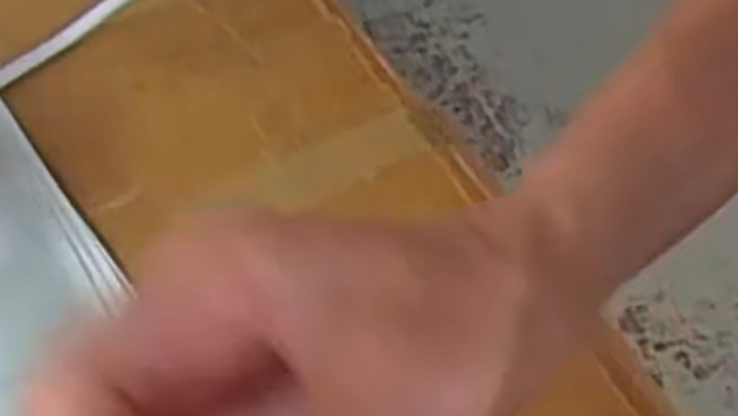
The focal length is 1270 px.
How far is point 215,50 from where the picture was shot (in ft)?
1.608

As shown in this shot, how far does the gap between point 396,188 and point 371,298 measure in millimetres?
198

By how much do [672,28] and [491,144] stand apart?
1.261 metres

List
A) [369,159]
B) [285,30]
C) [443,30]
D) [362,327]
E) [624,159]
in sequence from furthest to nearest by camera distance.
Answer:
[443,30], [285,30], [369,159], [624,159], [362,327]

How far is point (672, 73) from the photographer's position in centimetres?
30.8

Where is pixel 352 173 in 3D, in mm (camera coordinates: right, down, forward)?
(-6, -12, 445)

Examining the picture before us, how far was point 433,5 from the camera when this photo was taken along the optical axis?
1.795m

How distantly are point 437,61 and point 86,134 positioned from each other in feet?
4.219

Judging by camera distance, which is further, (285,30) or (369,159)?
(285,30)

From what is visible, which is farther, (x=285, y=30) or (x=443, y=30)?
(x=443, y=30)

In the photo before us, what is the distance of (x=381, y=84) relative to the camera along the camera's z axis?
1.533ft

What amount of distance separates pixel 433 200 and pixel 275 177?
0.182ft

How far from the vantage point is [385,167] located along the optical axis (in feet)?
1.457

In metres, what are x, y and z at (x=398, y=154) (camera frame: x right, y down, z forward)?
(0.010, -0.019, 0.446)

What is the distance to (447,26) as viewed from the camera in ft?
5.782

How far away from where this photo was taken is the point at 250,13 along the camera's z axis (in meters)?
0.513

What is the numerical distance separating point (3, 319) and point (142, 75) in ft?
0.381

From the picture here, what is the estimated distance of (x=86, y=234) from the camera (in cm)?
43.7

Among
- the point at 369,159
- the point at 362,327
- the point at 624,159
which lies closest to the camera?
the point at 362,327

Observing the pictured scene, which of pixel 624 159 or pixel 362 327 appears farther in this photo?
pixel 624 159

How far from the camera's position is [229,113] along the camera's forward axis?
0.461 meters

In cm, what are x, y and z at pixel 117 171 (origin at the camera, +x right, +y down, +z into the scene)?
(-8.8, -1.3, 45.0)

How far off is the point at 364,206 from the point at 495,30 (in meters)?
1.339
